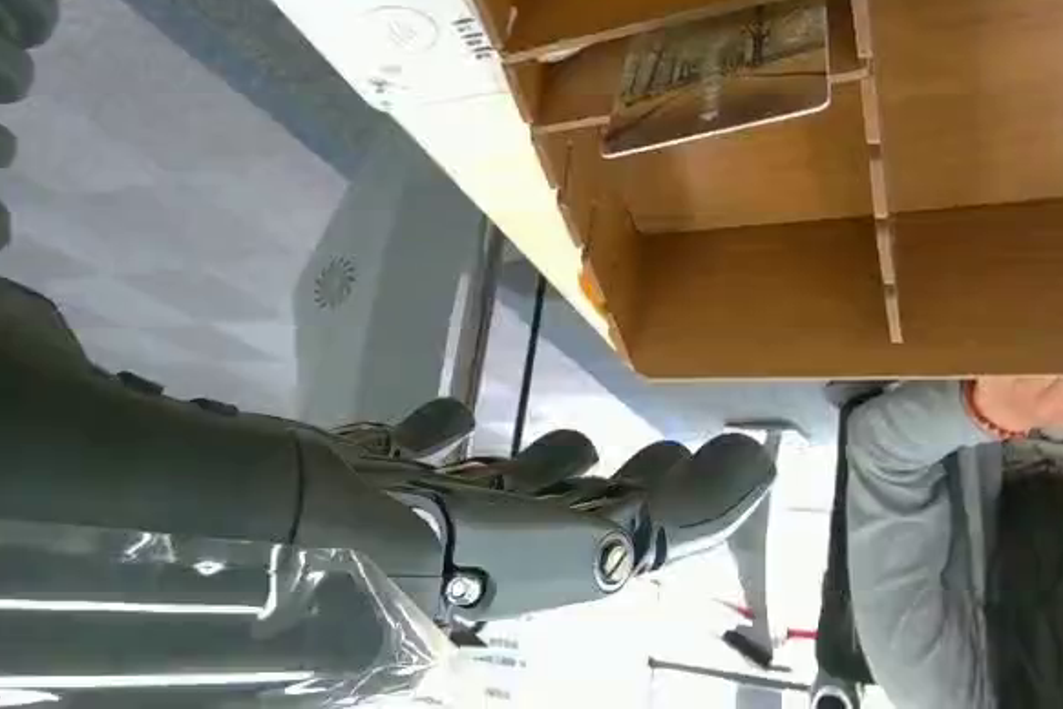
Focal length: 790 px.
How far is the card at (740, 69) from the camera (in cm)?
20.5
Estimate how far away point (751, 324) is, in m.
0.307
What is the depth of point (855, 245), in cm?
30.4
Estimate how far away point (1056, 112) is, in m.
0.252
